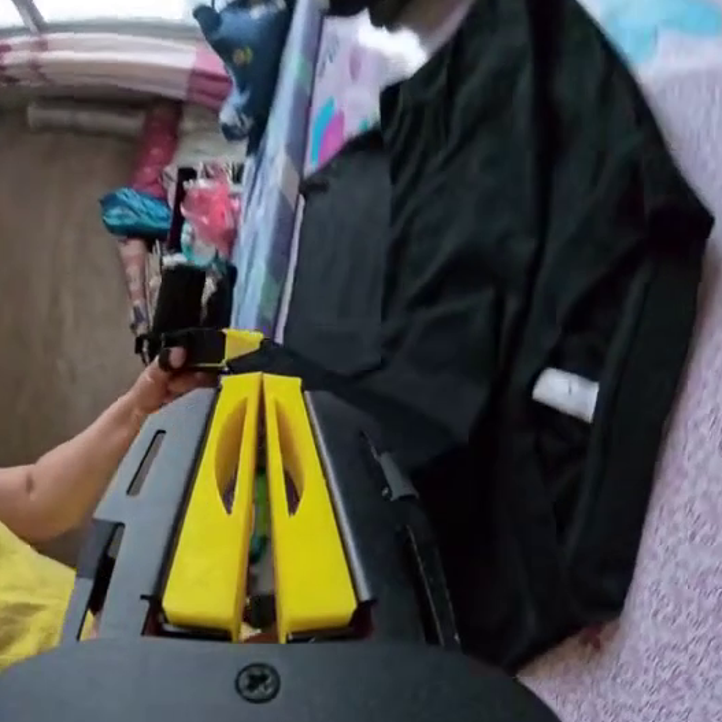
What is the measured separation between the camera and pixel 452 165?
36.0 centimetres

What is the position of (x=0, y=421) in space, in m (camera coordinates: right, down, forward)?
(-2.920, 0.480, 2.195)

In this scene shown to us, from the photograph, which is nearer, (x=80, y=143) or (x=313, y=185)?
(x=313, y=185)

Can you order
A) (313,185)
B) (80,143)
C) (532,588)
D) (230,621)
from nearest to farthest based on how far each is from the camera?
1. (230,621)
2. (532,588)
3. (313,185)
4. (80,143)

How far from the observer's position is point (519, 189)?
288mm

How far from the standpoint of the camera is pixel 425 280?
0.38m

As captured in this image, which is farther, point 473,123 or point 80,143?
point 80,143

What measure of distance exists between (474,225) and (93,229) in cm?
294.8

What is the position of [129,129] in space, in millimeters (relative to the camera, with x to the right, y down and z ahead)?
(-1538, -1720, 2139)

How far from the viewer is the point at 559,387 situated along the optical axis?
0.833 ft

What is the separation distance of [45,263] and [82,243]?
0.35 m

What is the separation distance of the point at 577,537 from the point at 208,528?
23.9 centimetres

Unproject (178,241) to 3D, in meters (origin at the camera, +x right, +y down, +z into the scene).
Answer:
(-0.942, -0.655, 1.841)

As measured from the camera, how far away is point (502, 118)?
302 millimetres

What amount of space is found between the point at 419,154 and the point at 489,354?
24.6 centimetres

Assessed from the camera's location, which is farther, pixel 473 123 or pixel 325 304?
pixel 325 304

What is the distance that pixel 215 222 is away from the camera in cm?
153.9

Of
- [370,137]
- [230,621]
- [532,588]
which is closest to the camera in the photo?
[230,621]

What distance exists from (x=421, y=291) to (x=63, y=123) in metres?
3.15

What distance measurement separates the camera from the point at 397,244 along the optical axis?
1.407 ft

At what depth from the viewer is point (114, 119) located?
2.06 metres

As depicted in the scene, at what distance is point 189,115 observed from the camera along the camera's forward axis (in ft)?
6.74

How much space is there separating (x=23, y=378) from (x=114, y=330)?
35.51 inches
